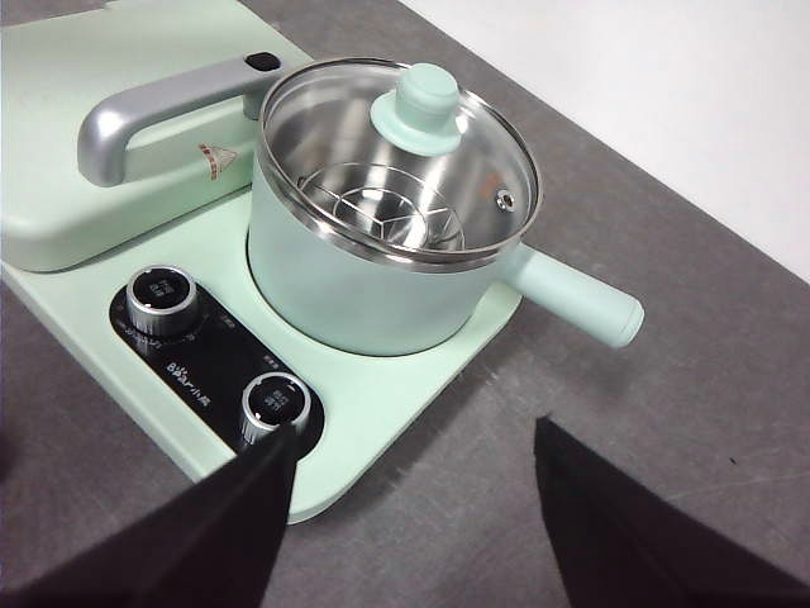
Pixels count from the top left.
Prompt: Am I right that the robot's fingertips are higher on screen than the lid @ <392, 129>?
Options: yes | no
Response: no

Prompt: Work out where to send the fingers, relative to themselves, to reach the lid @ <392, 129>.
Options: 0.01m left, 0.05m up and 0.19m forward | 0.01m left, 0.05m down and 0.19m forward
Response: 0.01m left, 0.05m up and 0.19m forward

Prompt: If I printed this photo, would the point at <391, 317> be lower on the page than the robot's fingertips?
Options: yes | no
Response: no

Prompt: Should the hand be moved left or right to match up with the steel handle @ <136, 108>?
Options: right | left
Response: left

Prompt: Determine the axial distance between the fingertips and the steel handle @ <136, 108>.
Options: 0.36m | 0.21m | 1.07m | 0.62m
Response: 0.21m

